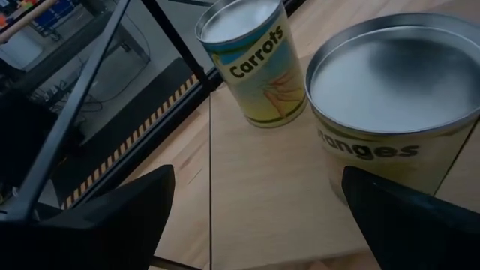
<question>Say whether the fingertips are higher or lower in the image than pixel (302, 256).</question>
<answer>higher</answer>
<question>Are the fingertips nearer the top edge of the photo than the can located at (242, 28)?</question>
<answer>no</answer>
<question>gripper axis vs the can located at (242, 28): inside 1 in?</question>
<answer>no</answer>
